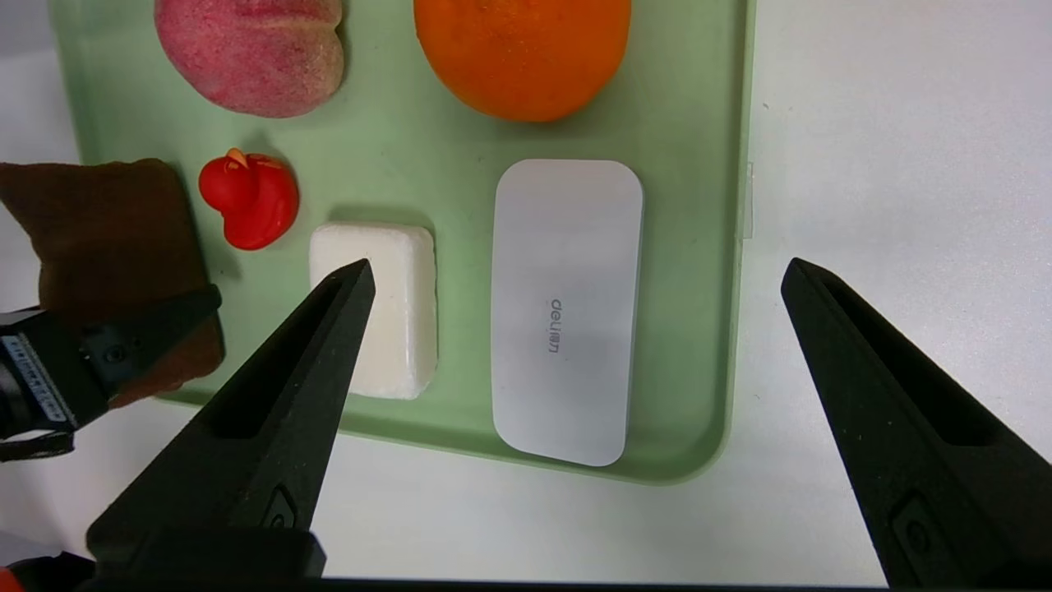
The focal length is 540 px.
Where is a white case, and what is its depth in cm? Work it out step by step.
Pixel: (567, 307)
Opposite edges: (556, 459), (571, 160)
Size in pixels = √((571 - 556)² + (459 - 160)²) = 299 px
Physical size ≈ 12.9 cm
Depth = focal length · physical size / size in pixels = 540 · 12.9 / 299 = 23.3 cm
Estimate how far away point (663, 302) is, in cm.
23.6
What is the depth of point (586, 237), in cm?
21.4
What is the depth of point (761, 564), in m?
0.243
